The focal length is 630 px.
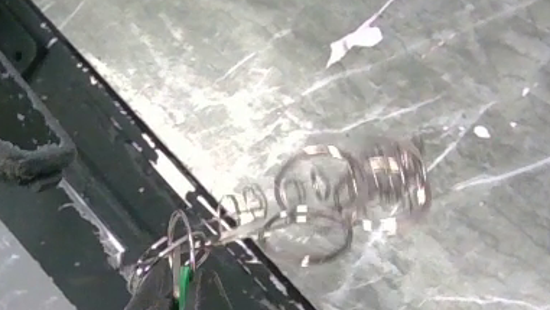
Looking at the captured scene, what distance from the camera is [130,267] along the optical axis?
1.271ft

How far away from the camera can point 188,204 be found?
15.04 inches

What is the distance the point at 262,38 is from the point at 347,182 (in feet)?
0.316

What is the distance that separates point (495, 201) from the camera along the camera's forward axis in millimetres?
342

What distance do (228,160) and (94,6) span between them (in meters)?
0.132

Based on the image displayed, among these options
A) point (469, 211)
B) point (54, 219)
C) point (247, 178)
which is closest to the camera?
point (469, 211)

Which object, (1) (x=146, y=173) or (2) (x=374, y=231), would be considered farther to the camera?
(1) (x=146, y=173)

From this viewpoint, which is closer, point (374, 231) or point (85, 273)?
point (374, 231)

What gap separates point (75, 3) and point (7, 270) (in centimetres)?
18.5

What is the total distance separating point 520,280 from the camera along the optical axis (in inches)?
13.36

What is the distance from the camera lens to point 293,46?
365mm

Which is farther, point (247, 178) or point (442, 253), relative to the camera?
point (247, 178)

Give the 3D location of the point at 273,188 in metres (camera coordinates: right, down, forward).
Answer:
(-0.002, 0.020, 0.369)

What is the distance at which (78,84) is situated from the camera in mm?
397

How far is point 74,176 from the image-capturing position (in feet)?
1.301

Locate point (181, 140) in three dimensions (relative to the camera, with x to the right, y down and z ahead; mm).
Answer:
(-58, -9, 382)

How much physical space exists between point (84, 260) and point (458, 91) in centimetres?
24.7

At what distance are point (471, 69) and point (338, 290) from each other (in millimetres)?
140

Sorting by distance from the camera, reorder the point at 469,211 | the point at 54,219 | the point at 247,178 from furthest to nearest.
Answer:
the point at 54,219, the point at 247,178, the point at 469,211

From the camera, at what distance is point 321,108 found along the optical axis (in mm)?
362

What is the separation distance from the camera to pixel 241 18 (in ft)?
1.219

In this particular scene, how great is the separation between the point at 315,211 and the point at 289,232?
20mm

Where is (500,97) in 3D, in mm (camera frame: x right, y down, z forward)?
(115, -29, 340)
